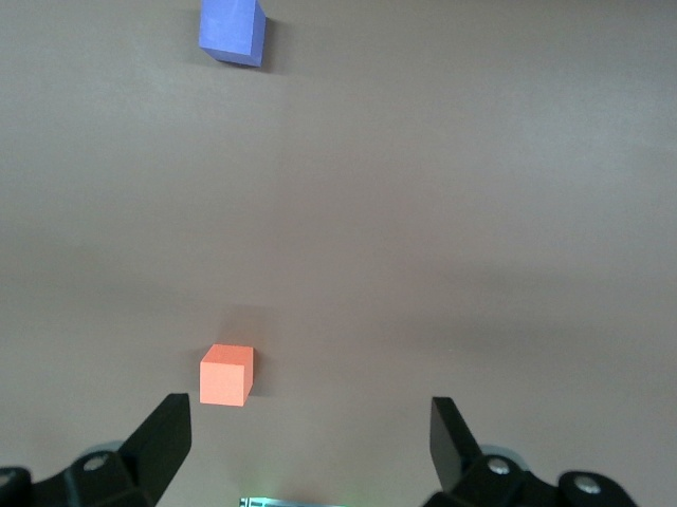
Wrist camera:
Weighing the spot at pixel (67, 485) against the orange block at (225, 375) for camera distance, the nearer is the spot at pixel (67, 485).
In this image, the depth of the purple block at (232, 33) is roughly 18.1 inches.
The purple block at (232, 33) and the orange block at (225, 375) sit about 16.9 inches from each other.
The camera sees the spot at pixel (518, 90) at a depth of 20.8 inches.
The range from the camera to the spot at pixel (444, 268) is 23.0 inches.
